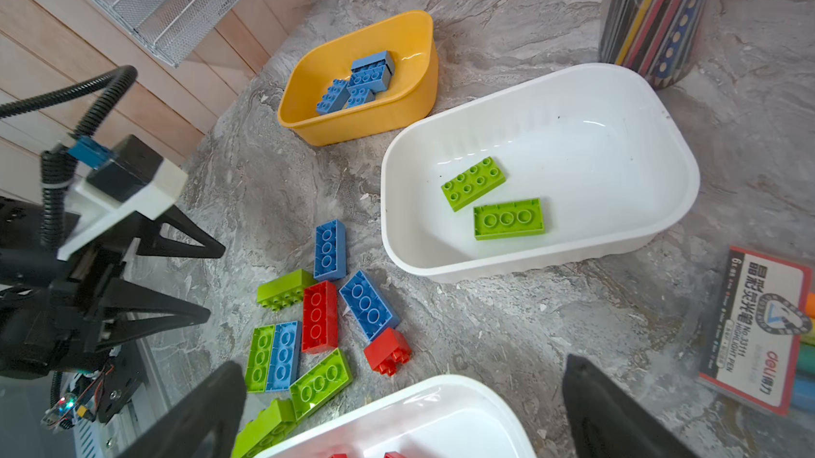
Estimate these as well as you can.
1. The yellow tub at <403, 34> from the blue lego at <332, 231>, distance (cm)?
Around 30.2 centimeters.
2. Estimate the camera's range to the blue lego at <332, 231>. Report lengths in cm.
39.3 centimeters or so.
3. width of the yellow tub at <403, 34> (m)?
Probably around 0.248 meters.
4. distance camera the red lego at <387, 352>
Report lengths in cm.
28.6 centimeters, roughly.
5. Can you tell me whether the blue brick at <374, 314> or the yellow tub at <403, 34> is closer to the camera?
The blue brick sits closer.
